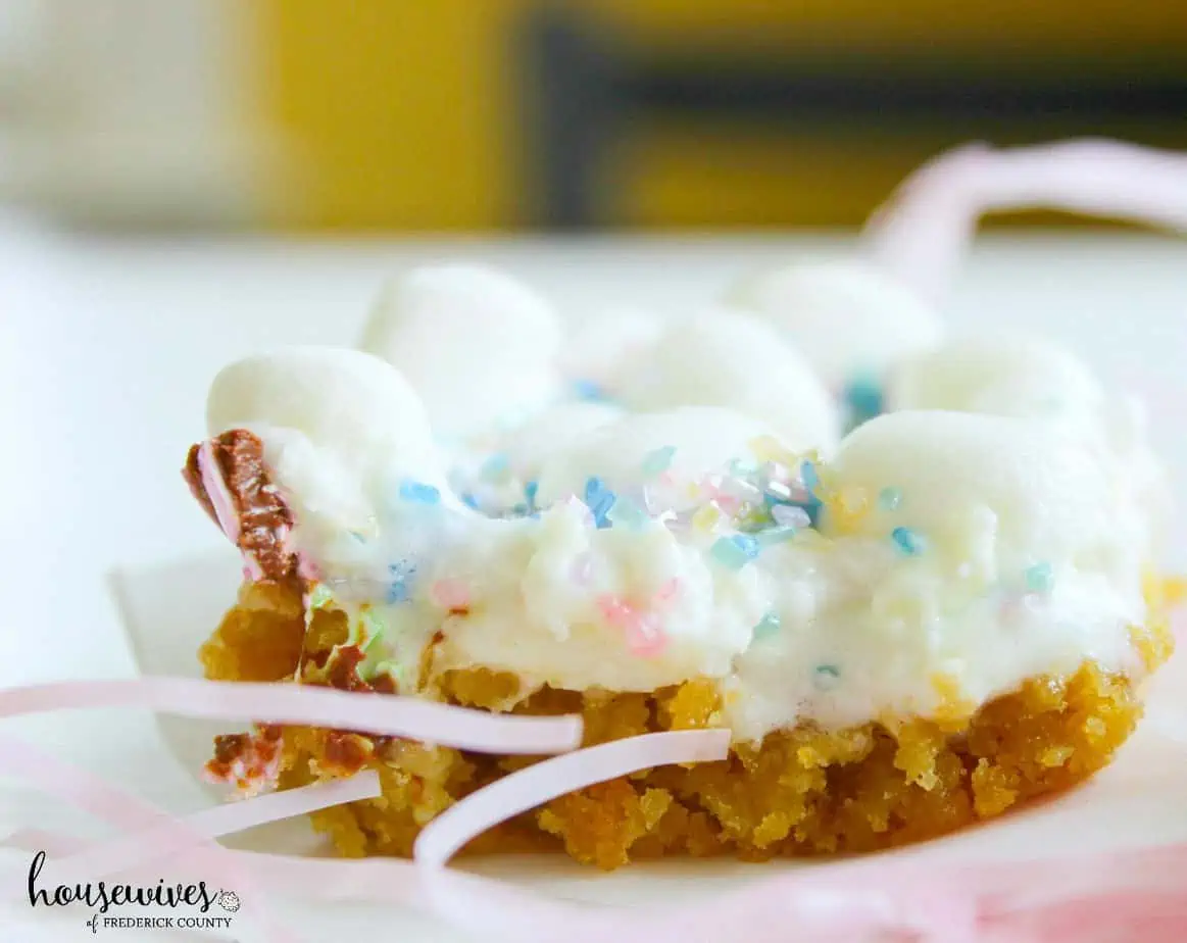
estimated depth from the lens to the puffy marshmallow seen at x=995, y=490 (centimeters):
14.5
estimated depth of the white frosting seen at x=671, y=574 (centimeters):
14.1
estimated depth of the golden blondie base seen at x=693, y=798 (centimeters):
14.7
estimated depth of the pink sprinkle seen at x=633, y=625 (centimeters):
14.0
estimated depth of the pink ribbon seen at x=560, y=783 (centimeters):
14.2
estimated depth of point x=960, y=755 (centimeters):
14.7
